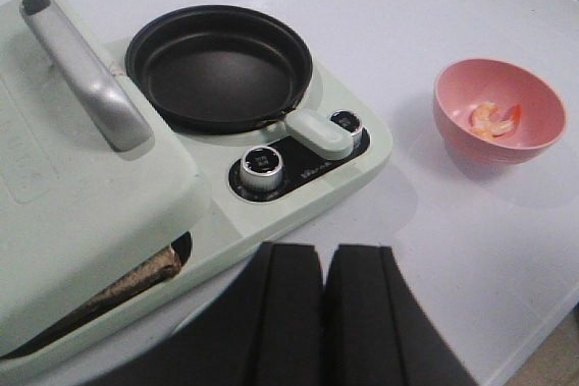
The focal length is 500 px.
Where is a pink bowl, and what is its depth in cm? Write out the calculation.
Position in the image: (467, 83)
Edge pixels: (434, 111), (565, 111)
Span in pixels = 565 − 434 = 131 px
Physical span ≈ 13.8 cm
Depth = focal length × physical span / span in pixels = 500 × 13.8 / 131 = 52.7 cm
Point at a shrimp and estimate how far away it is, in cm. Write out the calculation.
Position in the image: (485, 125)
Edge pixels: (471, 118), (516, 124)
Span in pixels = √((516 − 471)² + (124 − 118)²) = 45 px
Physical span ≈ 4.9 cm
Depth = focal length × physical span / span in pixels = 500 × 4.9 / 45 = 54.4 cm
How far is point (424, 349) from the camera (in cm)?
7.9
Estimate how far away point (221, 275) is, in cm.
40.5
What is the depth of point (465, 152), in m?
0.50
